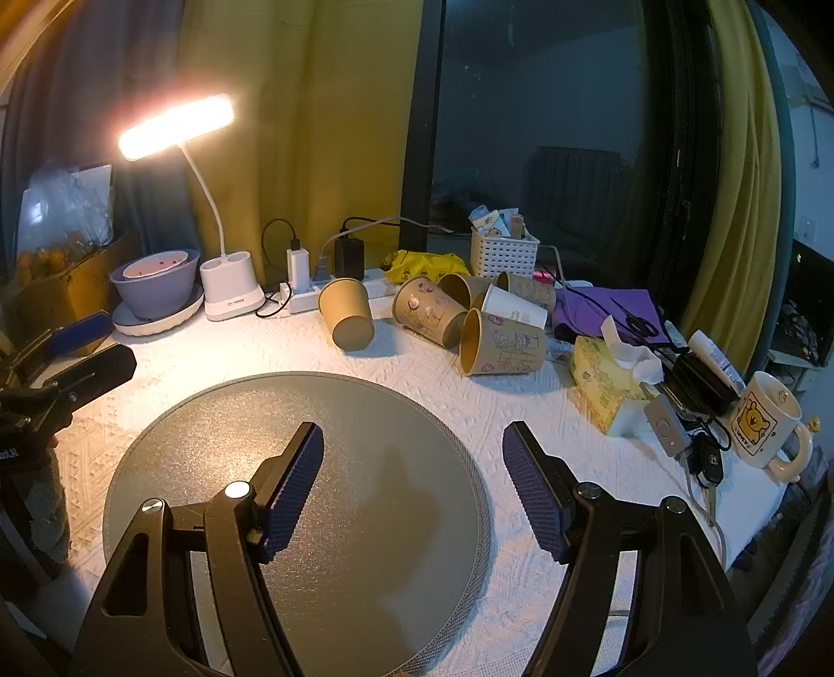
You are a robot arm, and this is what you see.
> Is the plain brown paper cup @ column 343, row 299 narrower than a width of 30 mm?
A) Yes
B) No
B
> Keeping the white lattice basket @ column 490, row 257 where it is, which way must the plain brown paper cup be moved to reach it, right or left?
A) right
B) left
A
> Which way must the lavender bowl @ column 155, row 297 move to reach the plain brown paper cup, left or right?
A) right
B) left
A
